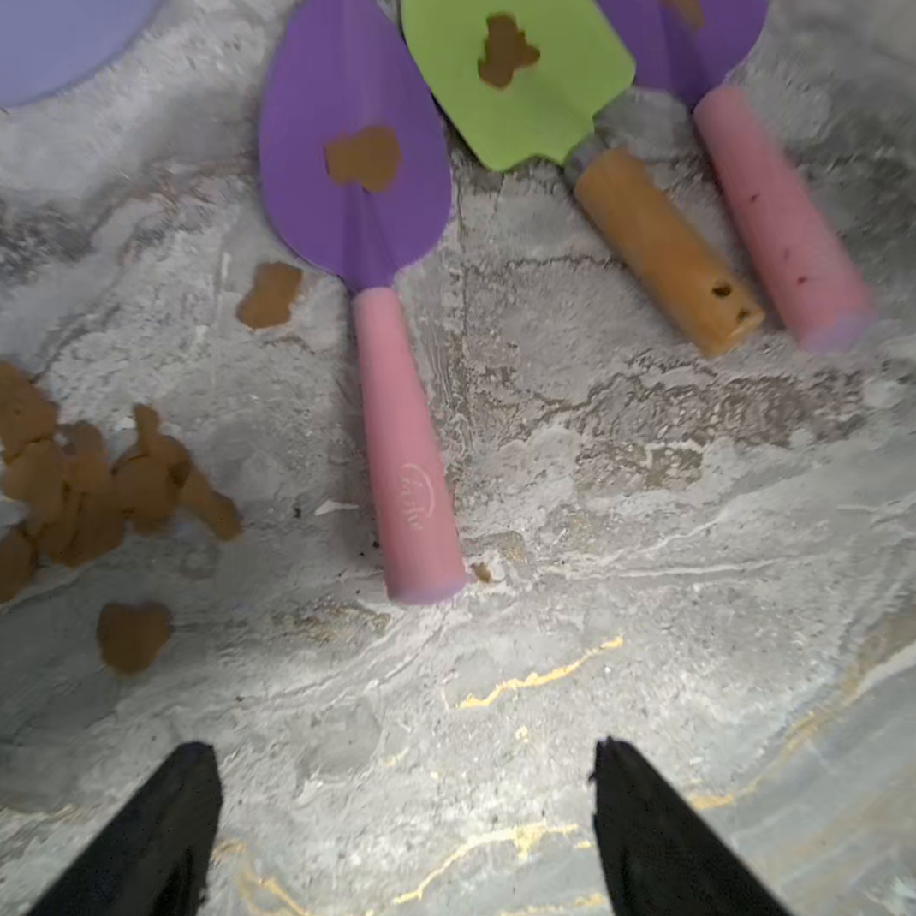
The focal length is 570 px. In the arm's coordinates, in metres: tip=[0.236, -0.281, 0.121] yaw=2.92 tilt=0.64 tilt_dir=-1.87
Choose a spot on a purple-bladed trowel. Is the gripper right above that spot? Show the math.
Purple-bladed trowel: pixel (407, 466)
Where the gripper would land: (395, 661)
Offset right in the picture ≈ 0.003 m
Offset up in the picture ≈ 0.061 m
Picture right, in the arm's axes = (cos(yaw), sin(yaw)) = (cos(2.92), sin(2.92)) = (-0.976, 0.220)
Picture up, in the arm's axes = (-sin(yaw), cos(yaw)) = (-0.220, -0.976)
Move = offset right · picture right + offset up · picture up = 0.003 · (-0.976, 0.220) + 0.061 · (-0.220, -0.976) = (-0.016, -0.059) m
Goal = tip + move = (0.236, -0.281) + (-0.016, -0.059) = (0.220, -0.340) m
Length of the move = √((-0.016)² + (-0.059)²) = 0.061 m
Lined up (within 0.02 m)? 0.061 ≥ 0.02, so no
